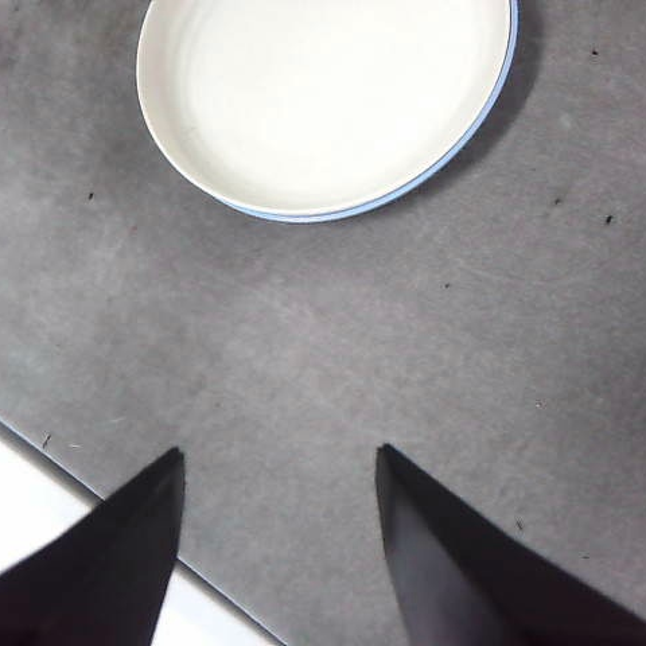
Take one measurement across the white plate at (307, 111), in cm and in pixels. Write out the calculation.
Real size ≈ 18.7 cm
Opposite edges: (143, 111), (487, 111)
Apparent size = 487 − 143 = 344 px
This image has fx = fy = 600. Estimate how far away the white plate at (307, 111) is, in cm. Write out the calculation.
Distance from the camera = focal length × real size ÷ apparent size = 600 × 18.7 ÷ 344 = 32.6 cm
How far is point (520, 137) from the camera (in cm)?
30.9
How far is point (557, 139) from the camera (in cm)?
30.3
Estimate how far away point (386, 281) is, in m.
0.317
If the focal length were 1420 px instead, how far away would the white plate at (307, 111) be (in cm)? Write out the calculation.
Distance from the camera = focal length × real size ÷ apparent size = 1420 × 18.7 ÷ 344 = 77.2 cm
